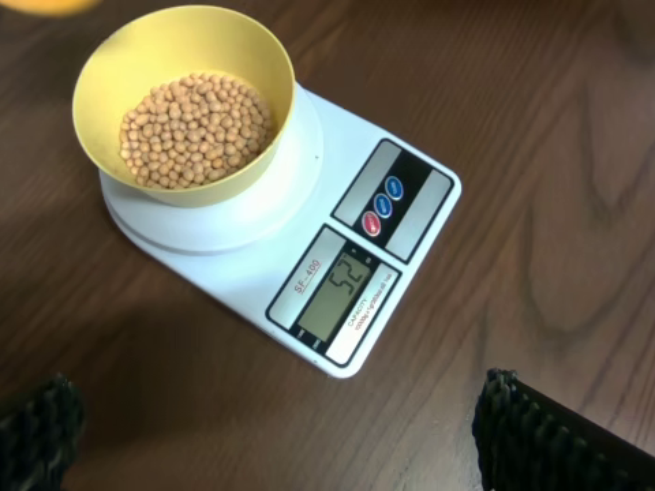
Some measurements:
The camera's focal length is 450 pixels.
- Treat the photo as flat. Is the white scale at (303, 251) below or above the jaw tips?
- In the photo, the white scale at (303, 251) is above the jaw tips.
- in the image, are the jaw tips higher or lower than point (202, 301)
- In the image, the jaw tips appear lower than point (202, 301).
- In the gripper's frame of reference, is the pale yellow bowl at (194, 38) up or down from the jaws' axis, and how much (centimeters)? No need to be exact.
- You'd move 7 cm up.
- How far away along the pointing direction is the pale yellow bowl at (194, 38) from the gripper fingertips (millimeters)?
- 221 mm.
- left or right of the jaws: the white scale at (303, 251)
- Right, I think.
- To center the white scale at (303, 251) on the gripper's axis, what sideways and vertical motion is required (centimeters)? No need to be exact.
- Shift 1 cm right and 5 cm down.
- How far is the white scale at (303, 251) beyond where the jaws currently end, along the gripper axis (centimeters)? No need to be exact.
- Estimated 16 cm.
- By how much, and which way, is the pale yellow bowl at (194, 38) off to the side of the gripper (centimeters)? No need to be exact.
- 5 cm left.
